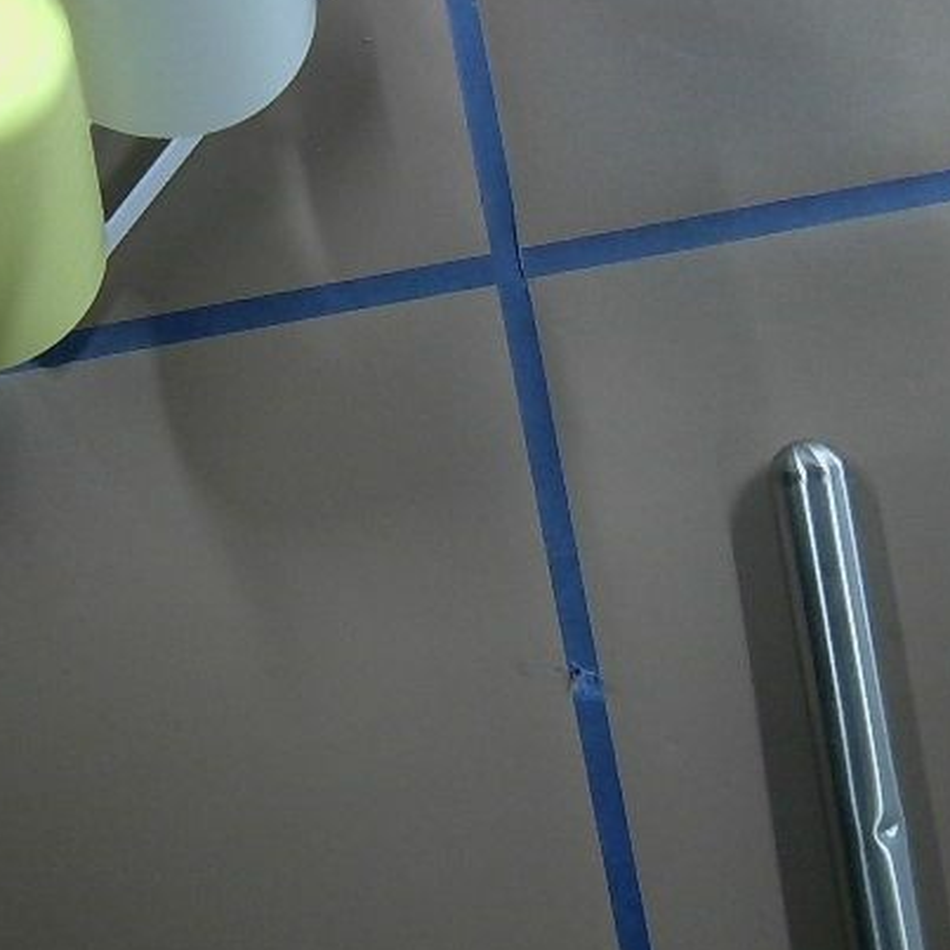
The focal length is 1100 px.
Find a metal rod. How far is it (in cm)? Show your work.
Pixel: (816, 522)
Opposite edges: (823, 727), (888, 716)
Size in pixels = √((888 − 823)² + (727 − 716)²) = 66 px
Real size ≈ 2.0 cm
Distance = focal length × real size ÷ size in pixels = 1100 × 2.0 ÷ 66 = 33.3 cm
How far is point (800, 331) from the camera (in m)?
0.348
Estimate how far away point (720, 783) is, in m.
0.347
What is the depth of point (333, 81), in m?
0.346
